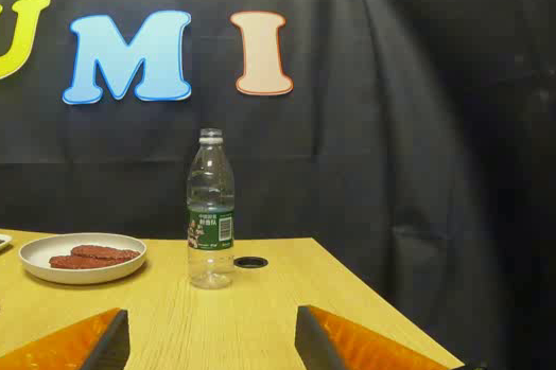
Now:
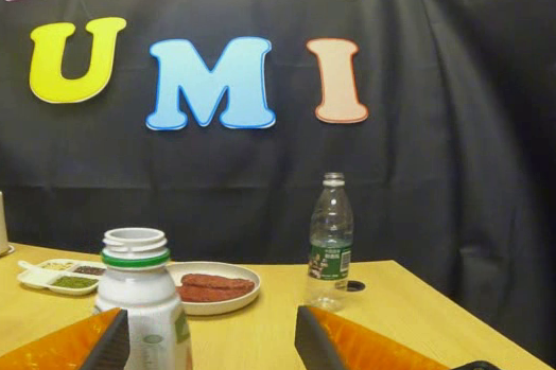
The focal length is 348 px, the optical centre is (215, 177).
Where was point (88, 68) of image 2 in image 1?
[11, 46]
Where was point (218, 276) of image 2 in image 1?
[108, 247]
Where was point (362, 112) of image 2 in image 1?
[286, 85]
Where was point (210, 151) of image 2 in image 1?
[125, 124]
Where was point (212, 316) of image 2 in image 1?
[91, 285]
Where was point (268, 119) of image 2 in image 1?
[184, 91]
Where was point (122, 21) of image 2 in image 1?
[46, 0]
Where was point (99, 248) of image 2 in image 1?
[16, 225]
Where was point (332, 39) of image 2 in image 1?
[258, 12]
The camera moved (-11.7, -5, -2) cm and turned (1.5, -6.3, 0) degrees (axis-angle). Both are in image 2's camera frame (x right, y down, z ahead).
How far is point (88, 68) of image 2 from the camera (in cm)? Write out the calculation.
Match in image 1: (11, 46)
Lens distortion: too large to triangulate
Estimated depth ≈ 83.4 cm
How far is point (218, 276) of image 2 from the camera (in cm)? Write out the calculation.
Match in image 1: (108, 247)
Lens distortion: too large to triangulate
Estimated depth ≈ 58.2 cm
